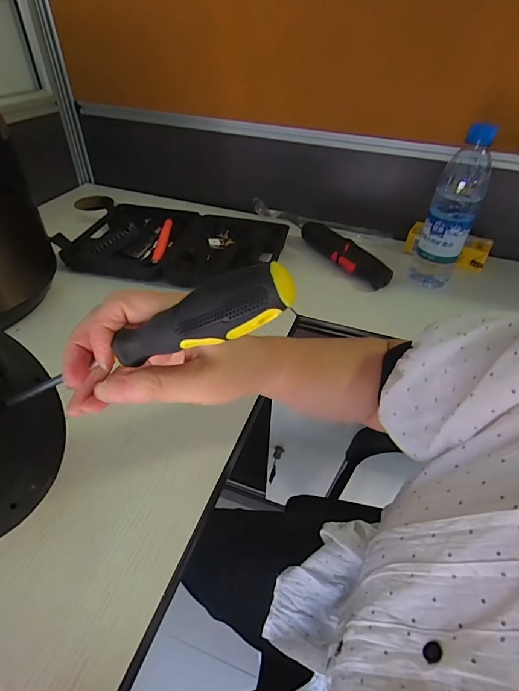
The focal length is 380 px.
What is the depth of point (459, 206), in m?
0.52
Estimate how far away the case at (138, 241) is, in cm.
65.5
